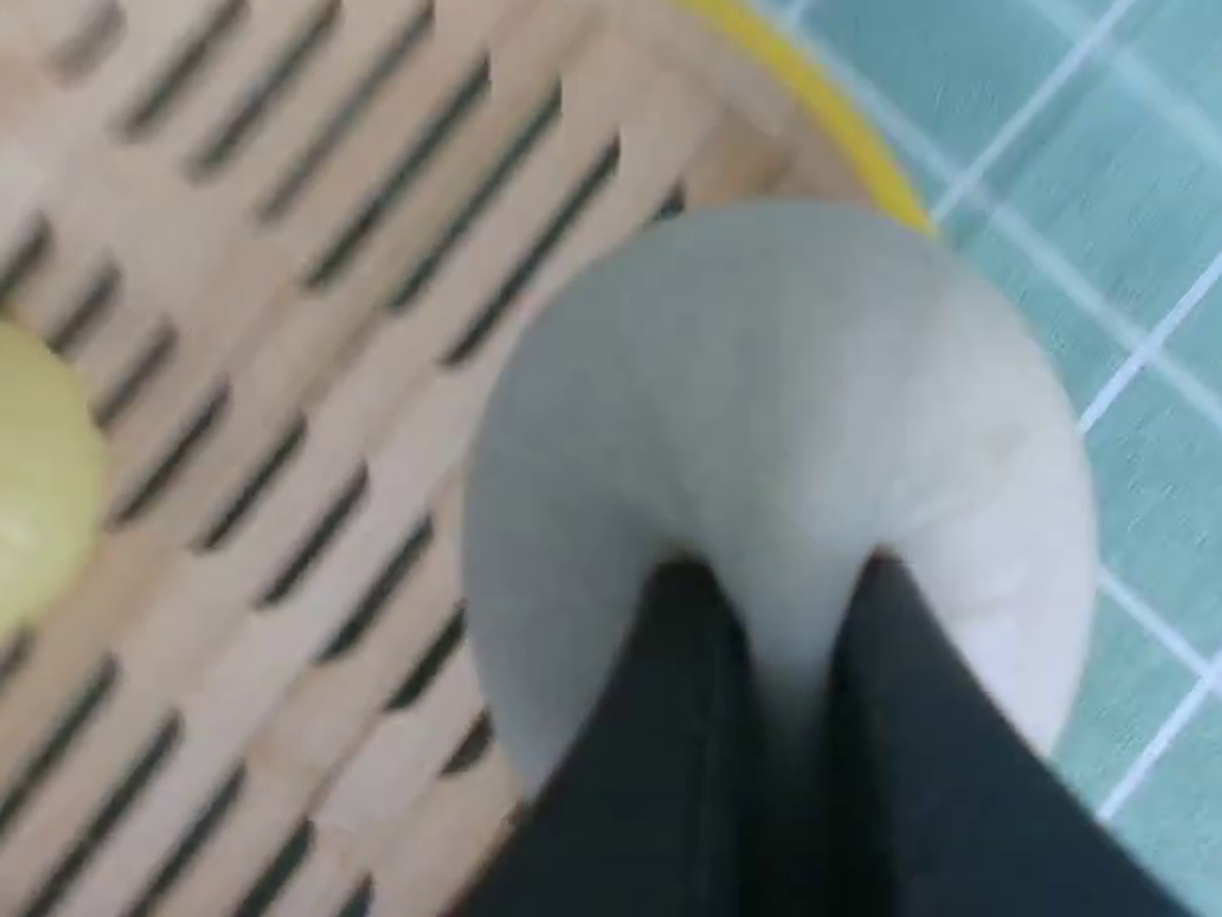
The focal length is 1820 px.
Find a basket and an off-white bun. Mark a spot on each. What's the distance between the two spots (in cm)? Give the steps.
Basket: at (264, 109), depth: about 33.4 cm
Off-white bun: at (782, 407), depth: about 11.8 cm
Difference across the image: about 9.1 cm
Depth difference = 33.4 - 11.8 = 21.6 cm
Distance = sqrt(difference across the image^2 + depth difference^2) = sqrt(9.1^2 + 21.6^2) = 23.4 cm
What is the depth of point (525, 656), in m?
0.128
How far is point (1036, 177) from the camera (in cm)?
37.1
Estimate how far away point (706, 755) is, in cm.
9.0
